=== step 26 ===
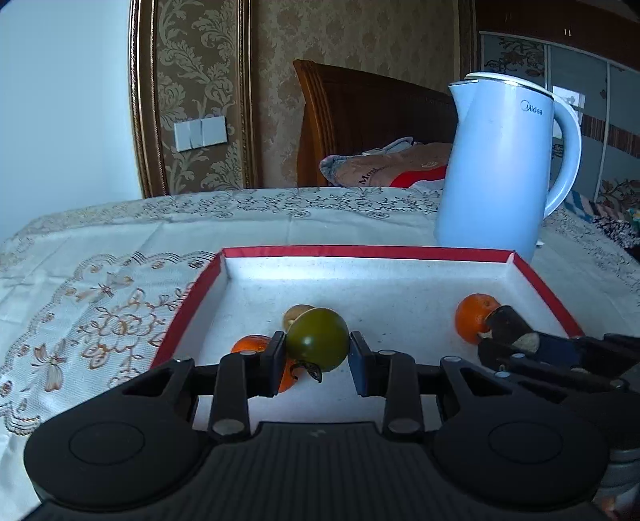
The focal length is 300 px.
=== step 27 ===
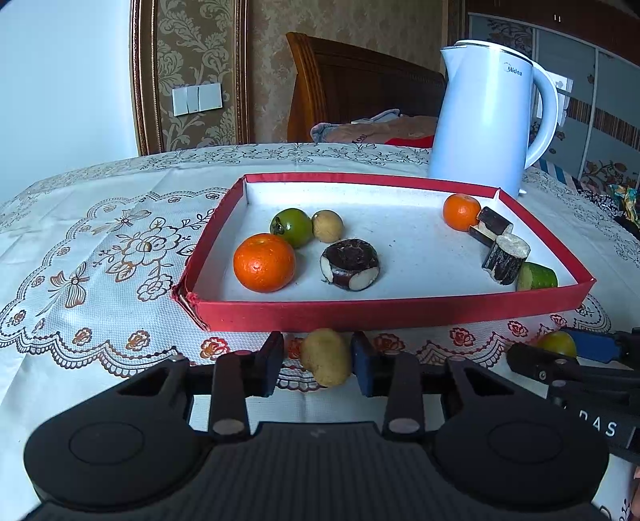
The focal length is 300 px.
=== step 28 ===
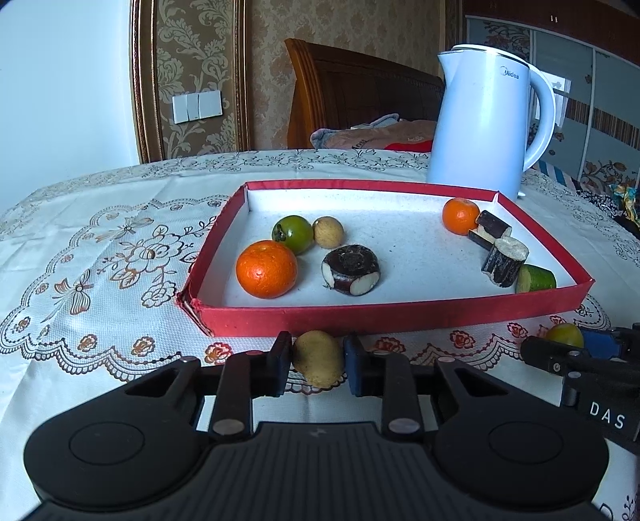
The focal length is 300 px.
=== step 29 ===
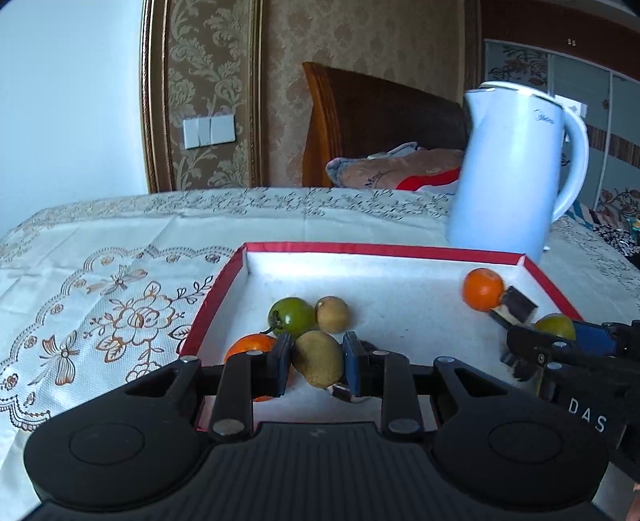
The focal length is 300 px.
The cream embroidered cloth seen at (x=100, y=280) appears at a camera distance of 28 centimeters.
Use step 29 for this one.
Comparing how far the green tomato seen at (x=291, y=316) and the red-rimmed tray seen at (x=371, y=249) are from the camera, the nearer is the green tomato.
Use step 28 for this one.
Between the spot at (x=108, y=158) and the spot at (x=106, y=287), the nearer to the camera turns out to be the spot at (x=106, y=287).
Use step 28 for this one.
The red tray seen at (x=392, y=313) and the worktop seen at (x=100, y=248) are 30 centimeters apart.
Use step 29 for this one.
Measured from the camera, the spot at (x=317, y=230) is 41 centimeters away.
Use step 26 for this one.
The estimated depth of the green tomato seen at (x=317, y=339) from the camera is 14 centimeters.
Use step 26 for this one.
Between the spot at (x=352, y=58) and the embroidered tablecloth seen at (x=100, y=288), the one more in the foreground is the embroidered tablecloth seen at (x=100, y=288).
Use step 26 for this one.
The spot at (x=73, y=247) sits 37 centimeters from the camera.
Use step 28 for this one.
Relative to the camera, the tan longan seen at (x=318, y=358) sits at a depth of 14 centimeters.
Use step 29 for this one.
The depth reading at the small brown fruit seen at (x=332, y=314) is 22 centimeters.
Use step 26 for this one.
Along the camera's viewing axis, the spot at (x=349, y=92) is 116 centimeters out.
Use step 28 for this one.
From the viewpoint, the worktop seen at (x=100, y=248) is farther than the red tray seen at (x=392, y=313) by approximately 10 centimeters.
